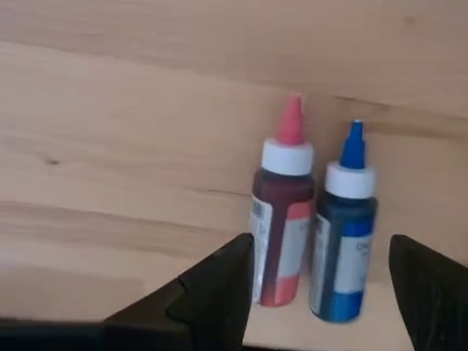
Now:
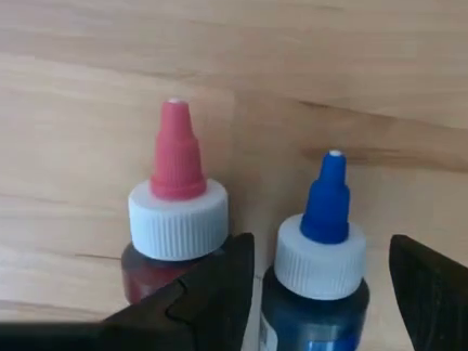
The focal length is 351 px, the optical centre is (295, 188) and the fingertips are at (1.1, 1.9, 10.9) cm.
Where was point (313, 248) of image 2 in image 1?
[345, 171]
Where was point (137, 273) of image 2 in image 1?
[263, 181]
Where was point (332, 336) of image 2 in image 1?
[359, 220]
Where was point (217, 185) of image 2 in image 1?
[307, 141]
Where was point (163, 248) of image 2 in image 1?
[278, 167]
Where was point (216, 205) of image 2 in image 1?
[307, 150]
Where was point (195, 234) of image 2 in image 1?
[298, 163]
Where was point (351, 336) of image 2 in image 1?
[370, 221]
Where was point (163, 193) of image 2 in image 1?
[285, 140]
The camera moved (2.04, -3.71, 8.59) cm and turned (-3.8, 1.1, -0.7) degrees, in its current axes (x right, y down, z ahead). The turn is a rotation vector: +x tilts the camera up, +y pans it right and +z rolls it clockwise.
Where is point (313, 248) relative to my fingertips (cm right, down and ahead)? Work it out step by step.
Same point in image 1: (345, 171)
Lens distortion: small
Without the rotation = (345, 171) rotated by (3.8, -1.1, 0.7) degrees = (339, 148)
Parallax in y = 148 − 248 = -100 px
Pixels from centre = 148 − 188 = -40 px
Depth = (focal length × move down − pixels from centre × move ahead) ÷ parallax = (351 × (-3.71) − (-40) × 8.59) ÷ (-100) = (-1302.21 − (-343.6)) ÷ (-100) = -958.61 ÷ (-100) = 9.6 cm
Right of the camera = (x − centre x) × depth ÷ focal length = (313 − 295) × 9.6 ÷ 351 = 0.5 cm
Down from the camera = (y − centre y) × depth ÷ focal length = (248 − 188) × 9.6 ÷ 351 = 1.6 cm
From the fingertips = (right, down, depth) − fingertips = (0.5, 1.6, 9.6) − (1.1, 1.9, 10.9) = (-0.6, -0.3, -1.3) cm
Between the fingers? yes
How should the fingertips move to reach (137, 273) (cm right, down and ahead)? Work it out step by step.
Same point in image 1: (263, 181)
Lens distortion: small
Without the rotation = (263, 181) rotated by (3.8, -1.1, 0.7) degrees = (256, 157)
Parallax in x = 256 − 137 = 119 px
Pixels from centre = 256 − 295 = -39 px
Depth = (focal length × move right − pixels from centre × move ahead) ÷ parallax = (351 × 2.04 − (-39) × 8.59) ÷ 119 = (716.04 − (-335.01)) ÷ 119 = 1051.05 ÷ 119 = 8.8 cm
Right of the camera = (x − centre x) × depth ÷ focal length = (137 − 295) × 8.8 ÷ 351 = -4.0 cm
Down from the camera = (y − centre y) × depth ÷ focal length = (273 − 188) × 8.8 ÷ 351 = 2.1 cm
From the fingertips = (right, down, depth) − fingertips = (-4.0, 2.1, 8.8) − (1.1, 1.9, 10.9) = (-5.1, 0.2, -2.1) cm
Between the fingers? no
